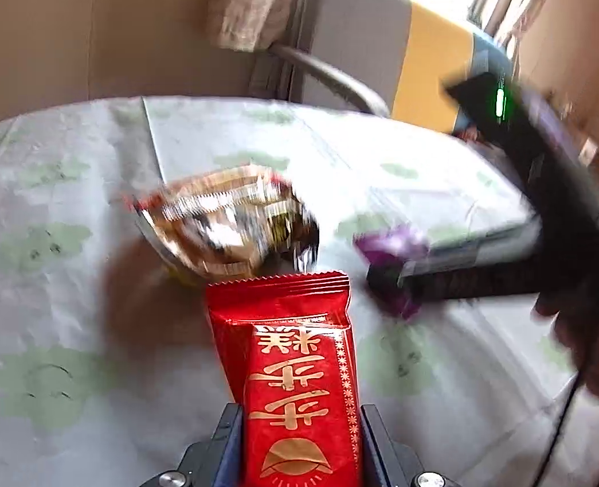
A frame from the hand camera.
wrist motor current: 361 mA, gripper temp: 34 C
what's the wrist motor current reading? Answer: 361 mA
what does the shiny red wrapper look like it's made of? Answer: It looks like thin, glossy plastic film.
ok so the surface at column 504, row 422 and the red snack packet at column 297, row 397, which one is further away from the camera in this shot
Use a full sentence. Answer: Between the surface at column 504, row 422 and the red snack packet at column 297, row 397, the more distant from the lens is the surface at column 504, row 422.
Report the point-to-point distance between the surface at column 461, row 275 and the red snack packet at column 297, row 397. Use inches. Use a full sentence. Answer: The Euclidean distance from the surface at column 461, row 275 to the red snack packet at column 297, row 397 measures 4.1 inches.
Please tell me whether the surface at column 311, row 267 or the surface at column 461, row 275 is farther from the camera. Use a full sentence. Answer: Between the surface at column 461, row 275 and the surface at column 311, row 267, the one that lies farther from the camera is the surface at column 311, row 267.
From the surface at column 311, row 267, how far is the surface at column 171, row 181? Use inches. Use a full sentence. Answer: From the surface at column 311, row 267 to the surface at column 171, row 181 it is 5.5 inches.
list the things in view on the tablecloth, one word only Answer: Packets
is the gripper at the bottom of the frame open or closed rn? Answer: It's closed around the red item.
